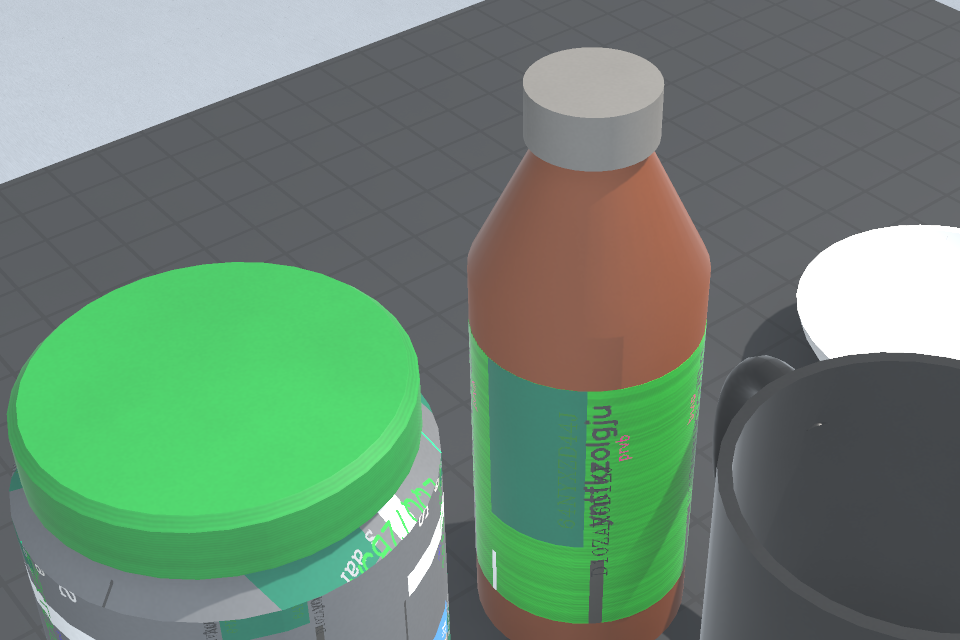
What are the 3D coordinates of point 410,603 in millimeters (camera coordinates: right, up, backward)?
(-13, -52, -289)

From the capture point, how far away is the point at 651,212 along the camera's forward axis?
1.122ft

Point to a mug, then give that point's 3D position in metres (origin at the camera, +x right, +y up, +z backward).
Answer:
(836, 501), at (0.084, -0.043, -0.371)

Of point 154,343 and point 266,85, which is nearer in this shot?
point 154,343

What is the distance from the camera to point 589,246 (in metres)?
0.339

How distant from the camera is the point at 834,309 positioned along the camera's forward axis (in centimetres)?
50.4

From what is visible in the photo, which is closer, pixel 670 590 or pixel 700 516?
pixel 670 590

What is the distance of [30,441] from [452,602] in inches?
7.10

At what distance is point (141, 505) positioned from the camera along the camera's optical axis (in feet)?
0.844

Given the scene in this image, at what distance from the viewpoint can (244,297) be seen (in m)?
0.301

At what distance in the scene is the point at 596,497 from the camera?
0.373m

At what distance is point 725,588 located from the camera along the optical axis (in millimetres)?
318

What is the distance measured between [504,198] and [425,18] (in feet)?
7.025

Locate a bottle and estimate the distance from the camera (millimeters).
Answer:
(586, 362), 347 millimeters

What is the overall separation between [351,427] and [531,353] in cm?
8.7

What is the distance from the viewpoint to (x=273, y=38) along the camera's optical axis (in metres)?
2.407

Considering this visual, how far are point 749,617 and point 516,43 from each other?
1.325 ft

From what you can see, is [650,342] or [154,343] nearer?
[154,343]

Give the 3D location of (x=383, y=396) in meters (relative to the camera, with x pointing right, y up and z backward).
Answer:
(-0.017, -0.013, -0.277)
